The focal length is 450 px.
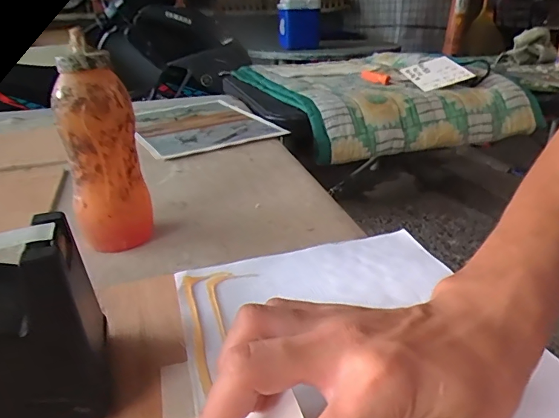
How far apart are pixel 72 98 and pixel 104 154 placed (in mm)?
49

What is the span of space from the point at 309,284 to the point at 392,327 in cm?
14.7

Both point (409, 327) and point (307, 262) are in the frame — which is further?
point (307, 262)

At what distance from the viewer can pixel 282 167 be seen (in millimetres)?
574

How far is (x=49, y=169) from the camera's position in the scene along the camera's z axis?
601 millimetres

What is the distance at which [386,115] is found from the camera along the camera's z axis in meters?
0.800

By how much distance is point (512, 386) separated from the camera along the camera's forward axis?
0.178m

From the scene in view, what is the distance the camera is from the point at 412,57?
1193mm

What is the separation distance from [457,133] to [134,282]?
2.260 ft

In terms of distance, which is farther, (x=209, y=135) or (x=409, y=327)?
(x=209, y=135)

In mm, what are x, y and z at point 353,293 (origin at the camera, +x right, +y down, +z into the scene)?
(53, 60, 320)

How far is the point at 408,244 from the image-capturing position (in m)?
0.378

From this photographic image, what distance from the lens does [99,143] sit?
1.176 ft

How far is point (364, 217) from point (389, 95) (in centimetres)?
144.3

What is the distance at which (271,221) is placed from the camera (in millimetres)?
438

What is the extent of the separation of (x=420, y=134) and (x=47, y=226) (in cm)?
70.8

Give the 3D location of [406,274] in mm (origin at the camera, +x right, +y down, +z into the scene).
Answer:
(95, 49, 337)

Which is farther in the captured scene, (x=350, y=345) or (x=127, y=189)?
(x=127, y=189)

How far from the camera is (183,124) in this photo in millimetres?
787

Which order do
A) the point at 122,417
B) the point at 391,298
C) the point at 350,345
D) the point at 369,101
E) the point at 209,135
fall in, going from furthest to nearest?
the point at 369,101
the point at 209,135
the point at 391,298
the point at 122,417
the point at 350,345

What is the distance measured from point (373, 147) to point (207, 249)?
1.575 ft

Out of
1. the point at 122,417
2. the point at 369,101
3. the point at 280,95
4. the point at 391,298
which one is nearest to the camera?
the point at 122,417

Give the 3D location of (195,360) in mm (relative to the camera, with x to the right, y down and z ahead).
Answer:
(-49, 88, 262)
